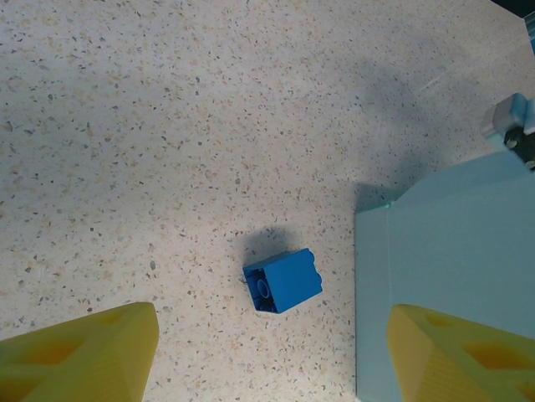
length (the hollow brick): 4.8 centimeters
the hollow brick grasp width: 3.4 centimeters
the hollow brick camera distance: 21.0 centimeters
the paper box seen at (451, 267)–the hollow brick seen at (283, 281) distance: 10.7 centimeters
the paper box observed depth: 20.4 centimeters
